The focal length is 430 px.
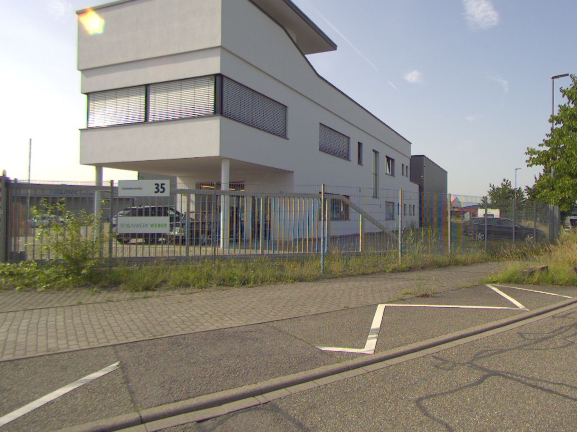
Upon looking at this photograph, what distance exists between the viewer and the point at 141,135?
730 inches

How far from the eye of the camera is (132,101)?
1889cm

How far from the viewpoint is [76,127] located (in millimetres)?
20211

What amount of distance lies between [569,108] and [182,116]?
13.5 metres

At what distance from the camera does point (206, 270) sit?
366 inches

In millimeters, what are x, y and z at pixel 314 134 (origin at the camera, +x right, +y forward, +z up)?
(1541, 24545, 4462)

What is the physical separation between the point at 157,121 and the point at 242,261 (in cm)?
928

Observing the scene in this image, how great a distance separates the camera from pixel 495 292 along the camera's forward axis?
780 centimetres

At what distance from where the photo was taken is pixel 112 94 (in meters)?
19.4

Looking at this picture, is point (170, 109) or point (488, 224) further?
point (170, 109)

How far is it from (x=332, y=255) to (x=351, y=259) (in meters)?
1.15

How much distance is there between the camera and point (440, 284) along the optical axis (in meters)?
8.61

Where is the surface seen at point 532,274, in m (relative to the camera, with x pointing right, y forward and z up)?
(5.55, 9.34, -1.28)

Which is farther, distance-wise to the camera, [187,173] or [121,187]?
[187,173]

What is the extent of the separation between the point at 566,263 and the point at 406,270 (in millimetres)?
3727

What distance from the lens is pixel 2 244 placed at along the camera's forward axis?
1028 cm

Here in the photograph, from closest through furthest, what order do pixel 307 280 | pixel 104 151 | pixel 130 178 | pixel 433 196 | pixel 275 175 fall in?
pixel 307 280
pixel 130 178
pixel 433 196
pixel 104 151
pixel 275 175

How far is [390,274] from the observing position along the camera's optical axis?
9.83 meters

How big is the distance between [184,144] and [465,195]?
10.7m

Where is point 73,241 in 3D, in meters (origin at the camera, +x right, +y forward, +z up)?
(-4.40, 9.47, -0.51)

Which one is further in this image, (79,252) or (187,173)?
(187,173)

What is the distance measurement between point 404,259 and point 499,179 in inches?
2826

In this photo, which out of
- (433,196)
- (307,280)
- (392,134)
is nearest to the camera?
(307,280)
